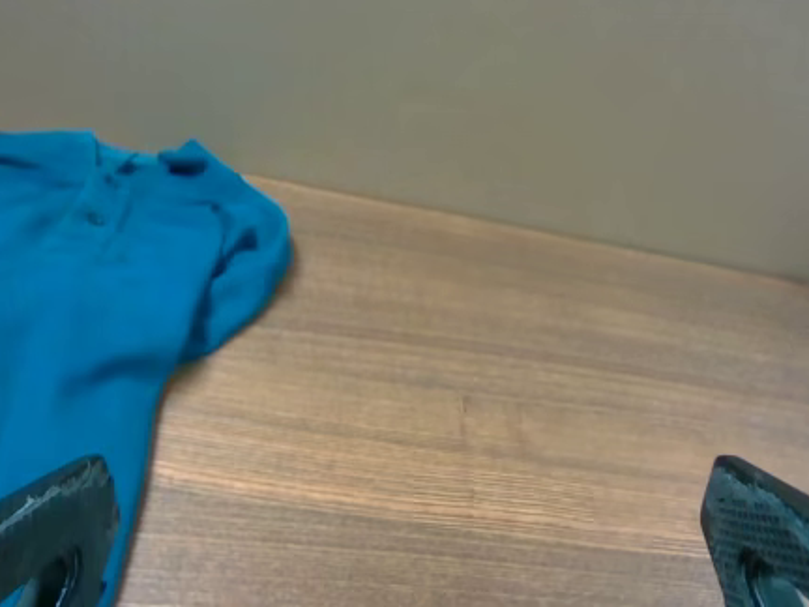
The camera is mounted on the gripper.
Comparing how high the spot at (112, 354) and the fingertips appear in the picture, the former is higher.
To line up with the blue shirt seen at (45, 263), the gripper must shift left.
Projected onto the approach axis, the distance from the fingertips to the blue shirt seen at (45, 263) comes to 9 in.
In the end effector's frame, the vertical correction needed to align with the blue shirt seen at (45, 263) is 3 in down.
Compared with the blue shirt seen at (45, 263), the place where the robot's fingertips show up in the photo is lower.
